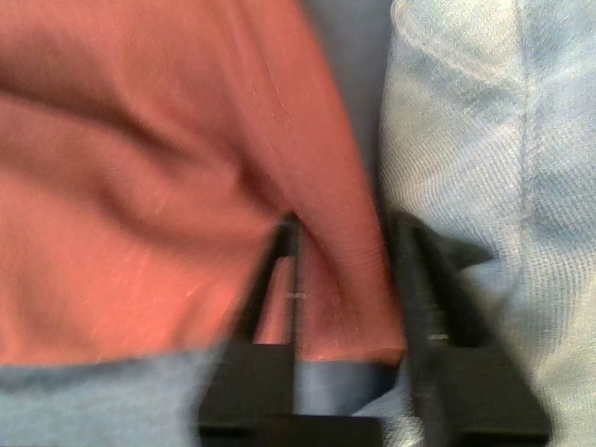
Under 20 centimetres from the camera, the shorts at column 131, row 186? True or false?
True.
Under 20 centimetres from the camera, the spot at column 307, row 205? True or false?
True.
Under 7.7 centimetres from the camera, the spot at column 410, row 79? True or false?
False.
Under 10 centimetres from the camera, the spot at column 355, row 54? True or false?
False.
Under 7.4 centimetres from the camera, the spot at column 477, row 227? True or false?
False.
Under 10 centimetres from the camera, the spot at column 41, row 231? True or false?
False.
